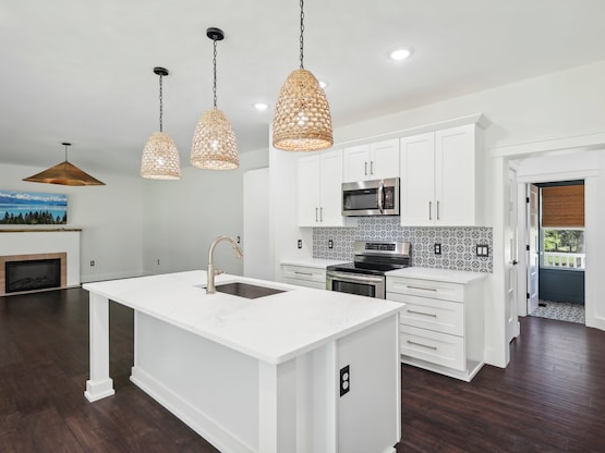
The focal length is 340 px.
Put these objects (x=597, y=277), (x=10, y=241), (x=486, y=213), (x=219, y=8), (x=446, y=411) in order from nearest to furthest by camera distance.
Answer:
1. (x=219, y=8)
2. (x=446, y=411)
3. (x=486, y=213)
4. (x=597, y=277)
5. (x=10, y=241)

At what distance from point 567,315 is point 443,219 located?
10.4ft

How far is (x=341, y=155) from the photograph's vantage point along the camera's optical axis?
12.7ft

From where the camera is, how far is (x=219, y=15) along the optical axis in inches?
81.7

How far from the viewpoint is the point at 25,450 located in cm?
210

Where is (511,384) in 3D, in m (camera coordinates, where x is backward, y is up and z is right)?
(-2.71, -1.29, 1.70)

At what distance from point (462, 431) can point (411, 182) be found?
6.89 ft

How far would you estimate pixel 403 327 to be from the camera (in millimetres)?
3134

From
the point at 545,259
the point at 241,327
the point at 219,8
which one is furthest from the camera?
the point at 545,259

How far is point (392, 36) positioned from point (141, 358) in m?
3.09

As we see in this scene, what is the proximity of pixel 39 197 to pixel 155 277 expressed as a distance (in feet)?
20.5

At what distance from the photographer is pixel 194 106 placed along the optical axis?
371cm

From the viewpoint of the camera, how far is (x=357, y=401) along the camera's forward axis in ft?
5.43

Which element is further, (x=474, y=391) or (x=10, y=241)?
(x=10, y=241)

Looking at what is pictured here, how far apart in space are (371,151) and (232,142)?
1.77 m

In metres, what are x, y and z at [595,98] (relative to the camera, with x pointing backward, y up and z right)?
(-2.58, 1.00, 2.28)

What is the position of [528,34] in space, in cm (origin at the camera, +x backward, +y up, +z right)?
(-220, 126, 148)

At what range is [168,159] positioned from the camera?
108 inches

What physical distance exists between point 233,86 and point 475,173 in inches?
90.6

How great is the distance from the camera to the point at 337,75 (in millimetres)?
2876

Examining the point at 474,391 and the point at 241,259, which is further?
the point at 241,259

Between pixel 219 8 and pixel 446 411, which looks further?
pixel 446 411

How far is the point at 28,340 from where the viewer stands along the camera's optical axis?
13.2 ft
